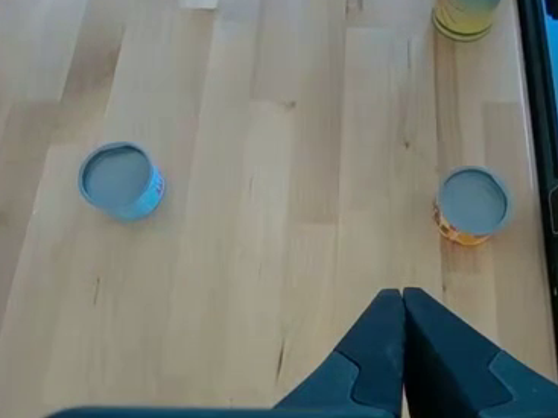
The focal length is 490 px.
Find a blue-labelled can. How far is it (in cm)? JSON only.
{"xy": [122, 181], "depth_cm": 43.6}
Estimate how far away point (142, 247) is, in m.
0.443
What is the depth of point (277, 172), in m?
0.472
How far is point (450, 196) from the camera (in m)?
0.436
